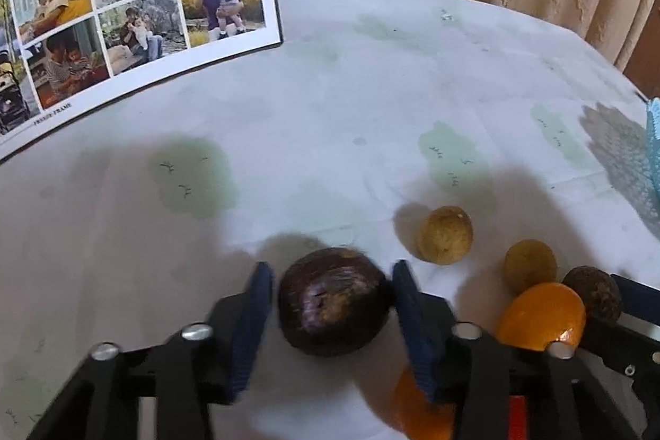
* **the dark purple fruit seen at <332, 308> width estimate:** 41 mm
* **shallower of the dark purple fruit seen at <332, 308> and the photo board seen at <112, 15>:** the dark purple fruit
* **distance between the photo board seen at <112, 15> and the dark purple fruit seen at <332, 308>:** 239 mm
